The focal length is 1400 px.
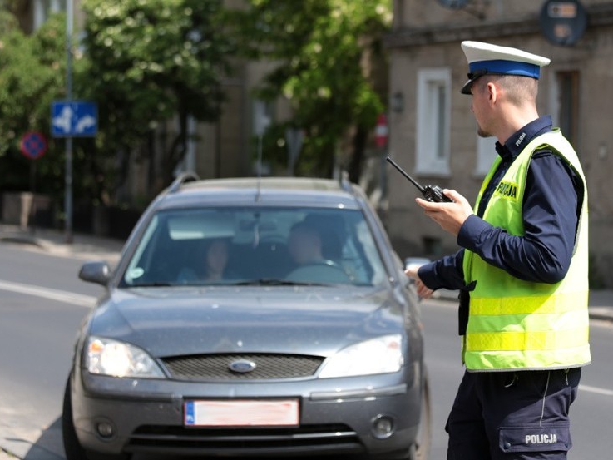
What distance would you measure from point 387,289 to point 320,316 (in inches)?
31.1

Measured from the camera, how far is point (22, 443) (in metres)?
8.04

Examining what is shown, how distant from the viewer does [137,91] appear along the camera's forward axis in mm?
30475

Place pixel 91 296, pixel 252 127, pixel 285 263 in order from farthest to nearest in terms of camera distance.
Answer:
pixel 252 127 > pixel 91 296 > pixel 285 263

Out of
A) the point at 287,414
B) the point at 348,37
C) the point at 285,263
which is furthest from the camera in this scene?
the point at 348,37

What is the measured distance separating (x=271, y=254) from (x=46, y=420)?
2.09m

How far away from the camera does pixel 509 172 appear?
4.15 metres

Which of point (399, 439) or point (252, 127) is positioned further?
point (252, 127)

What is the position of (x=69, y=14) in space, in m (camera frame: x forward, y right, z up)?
(32.92, -5.56, 5.05)

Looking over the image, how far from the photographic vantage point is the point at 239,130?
130 feet

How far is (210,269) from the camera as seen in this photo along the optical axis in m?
7.84

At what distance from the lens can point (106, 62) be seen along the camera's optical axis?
102ft

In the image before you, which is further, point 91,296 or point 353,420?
point 91,296

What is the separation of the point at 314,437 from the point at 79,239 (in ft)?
88.3

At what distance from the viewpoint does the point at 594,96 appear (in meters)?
21.0

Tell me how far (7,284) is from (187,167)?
66.4 feet

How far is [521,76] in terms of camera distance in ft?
13.6

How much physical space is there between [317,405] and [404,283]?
1.49m

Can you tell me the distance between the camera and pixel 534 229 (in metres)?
3.95

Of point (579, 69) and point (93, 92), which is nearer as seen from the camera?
point (579, 69)

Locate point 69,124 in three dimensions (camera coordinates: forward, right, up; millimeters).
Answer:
(31658, -5348, 2383)

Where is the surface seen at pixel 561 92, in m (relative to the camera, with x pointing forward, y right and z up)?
(22.15, 4.03, 2.16)

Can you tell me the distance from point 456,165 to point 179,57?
8.21 m
